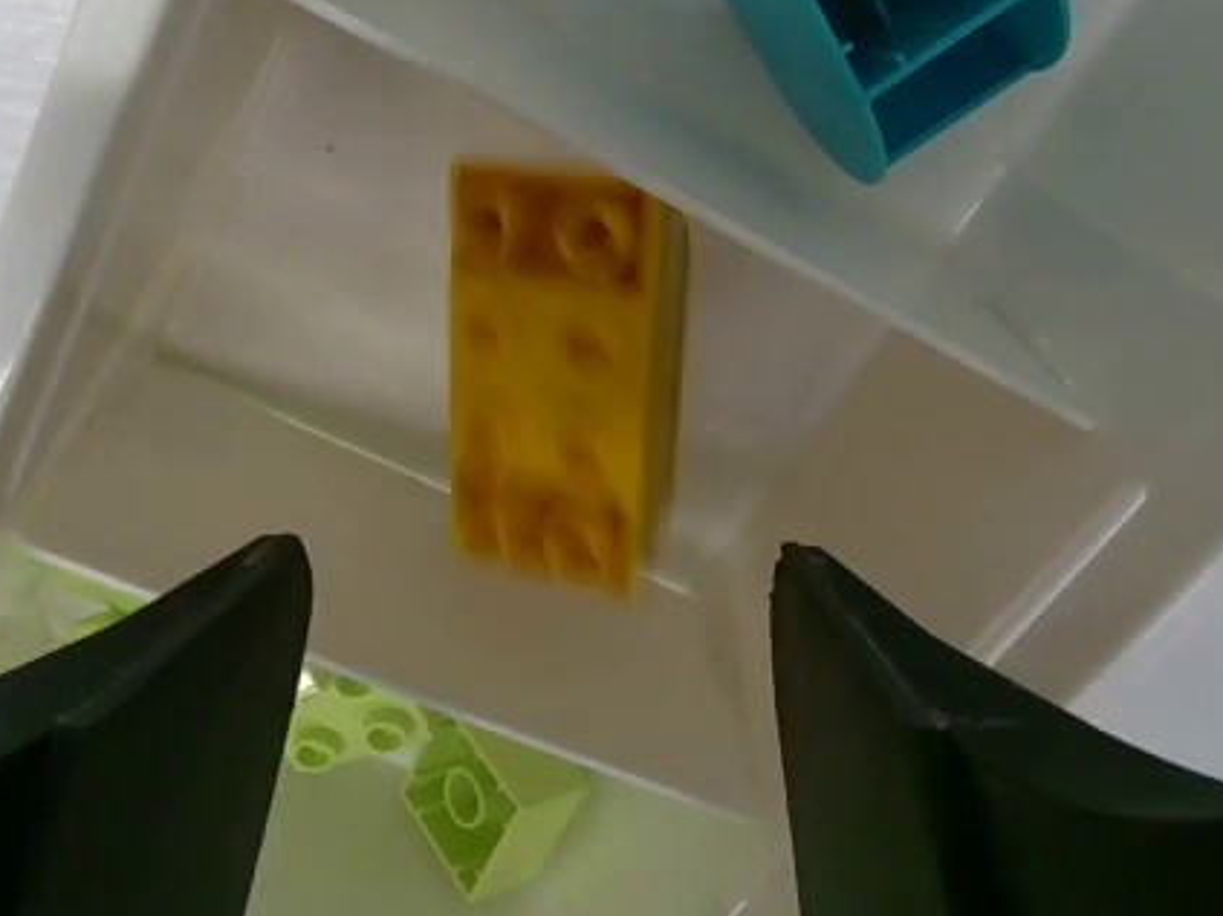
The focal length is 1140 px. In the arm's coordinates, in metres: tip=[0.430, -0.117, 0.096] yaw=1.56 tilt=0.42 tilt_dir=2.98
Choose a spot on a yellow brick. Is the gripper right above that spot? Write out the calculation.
Yellow brick: at (568, 377)
Going straight down, the gripper lands at: (514, 443)
Gap right in the picture ~ 0.008 m
Gap up in the picture ~ 0.011 m
Picture right, in the arm's axes = (cos(yaw), sin(yaw)) = (cos(1.56), sin(1.56)) = (0.011, 1.000)
Picture up, in the arm's axes = (-sin(yaw), cos(yaw)) = (-1.000, 0.011)
Move = gap right * picture right + gap up * picture up = 0.008 * (0.011, 1.000) + 0.011 * (-1.000, 0.011) = (-0.011, 0.008) m
Goal = tip + move = (0.430, -0.117) + (-0.011, 0.008) = (0.419, -0.109) m
Length of the move = sqrt((-0.011)**2 + 0.008**2) = 0.014 m
Lined up (within 0.02 m)? 0.014 < 0.02, so yes
